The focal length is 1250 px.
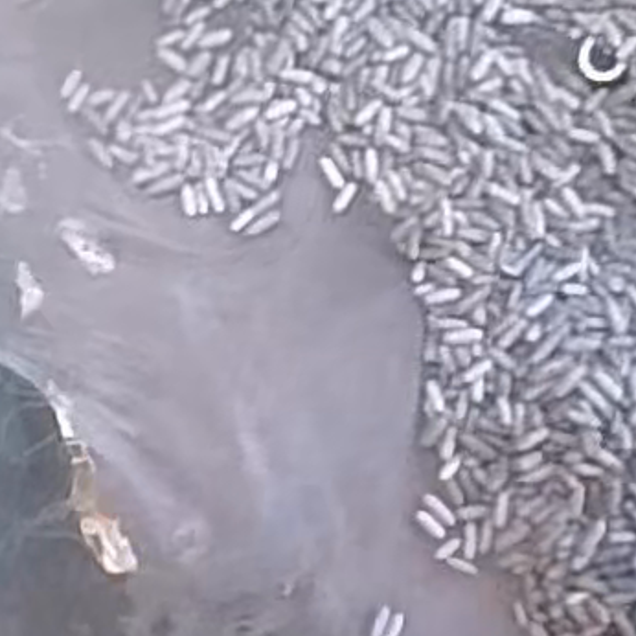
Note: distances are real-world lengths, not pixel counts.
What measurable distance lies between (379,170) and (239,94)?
63mm

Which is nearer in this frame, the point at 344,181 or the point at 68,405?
the point at 68,405

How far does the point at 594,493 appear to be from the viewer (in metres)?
0.470

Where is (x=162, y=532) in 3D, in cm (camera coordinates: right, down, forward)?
(-6.0, 8.3, 48.1)

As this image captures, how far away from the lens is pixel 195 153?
50.0cm

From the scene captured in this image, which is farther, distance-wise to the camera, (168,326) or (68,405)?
(168,326)

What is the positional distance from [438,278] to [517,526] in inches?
3.95

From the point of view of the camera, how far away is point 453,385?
19.09 inches

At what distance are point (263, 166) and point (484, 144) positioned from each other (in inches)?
3.41

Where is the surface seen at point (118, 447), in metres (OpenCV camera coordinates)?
(-0.070, 0.046, 0.439)

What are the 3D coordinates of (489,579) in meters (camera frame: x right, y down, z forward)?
(0.068, 0.103, 0.489)

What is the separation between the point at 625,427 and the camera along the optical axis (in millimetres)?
472

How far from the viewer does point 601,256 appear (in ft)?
1.620

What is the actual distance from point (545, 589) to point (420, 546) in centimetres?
5.1

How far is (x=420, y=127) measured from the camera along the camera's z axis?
1.640ft

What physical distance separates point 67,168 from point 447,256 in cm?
15.3

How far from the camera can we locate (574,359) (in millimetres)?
474

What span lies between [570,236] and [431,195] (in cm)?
5.6

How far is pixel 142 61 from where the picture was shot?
0.510 metres

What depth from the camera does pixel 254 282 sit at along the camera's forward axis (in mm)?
498

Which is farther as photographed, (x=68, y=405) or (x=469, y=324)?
(x=469, y=324)
